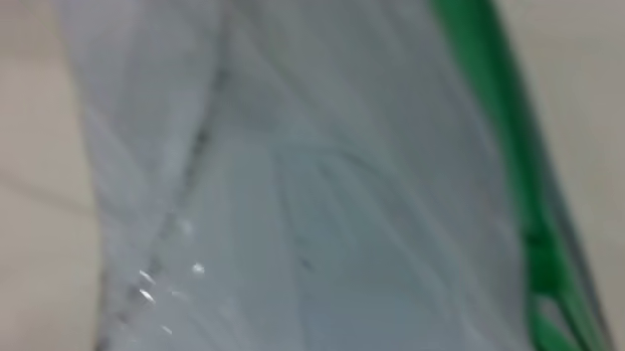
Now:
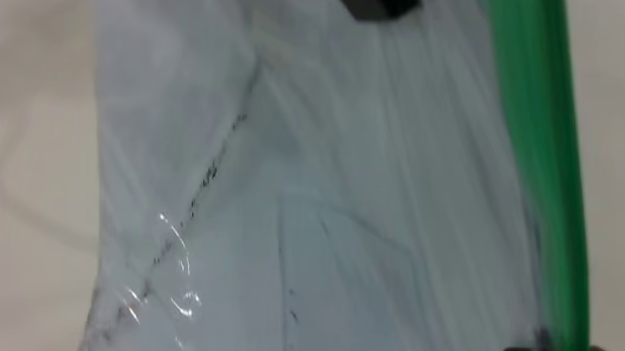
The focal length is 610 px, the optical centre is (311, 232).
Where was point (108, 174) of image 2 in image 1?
[88, 156]
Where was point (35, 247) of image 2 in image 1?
[19, 227]
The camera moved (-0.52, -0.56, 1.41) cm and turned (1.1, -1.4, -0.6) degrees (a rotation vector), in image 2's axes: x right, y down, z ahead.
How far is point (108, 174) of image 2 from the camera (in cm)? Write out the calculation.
Same point in image 1: (88, 156)
Lens distortion: small
Without the rotation = (88, 156) rotated by (-1.1, 1.4, 0.6) degrees = (106, 166)
Disparity in y = 166 - 174 = -8 px, too small to triangulate
Estimated depth ≈ 30.4 cm
